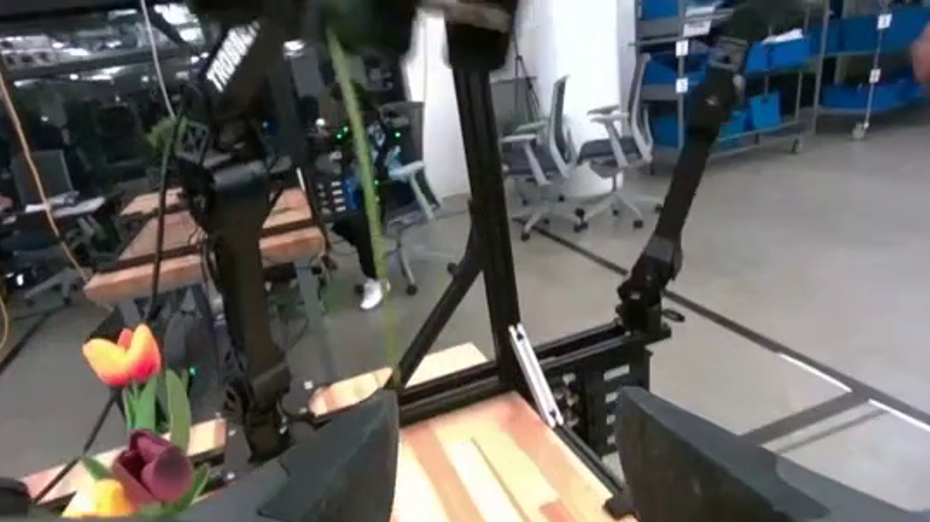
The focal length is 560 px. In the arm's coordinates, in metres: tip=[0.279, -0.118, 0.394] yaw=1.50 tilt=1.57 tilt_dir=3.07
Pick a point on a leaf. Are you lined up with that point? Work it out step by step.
Leaf: pixel (173, 382)
Where the gripper would land if lowered straight down: below the picture
Gap right in the picture: about -0.247 m
Gap up in the picture: about 0.283 m
Picture right, in the arm's axes = (cos(yaw), sin(yaw)) = (cos(1.50), sin(1.50)) = (0.071, 0.997)
Picture up, in the arm's axes = (-sin(yaw), cos(yaw)) = (-0.997, 0.071)
Move = gap right * picture right + gap up * picture up = -0.247 * (0.071, 0.997) + 0.283 * (-0.997, 0.071) = (-0.300, -0.226) m
Goal = tip + move = (0.279, -0.118) + (-0.300, -0.226) = (-0.021, -0.344) m
Length of the move = sqrt((-0.300)^2 + (-0.226)^2) = 0.376 m
Lined up (within 0.02 m)? 0.376 >= 0.02, so no
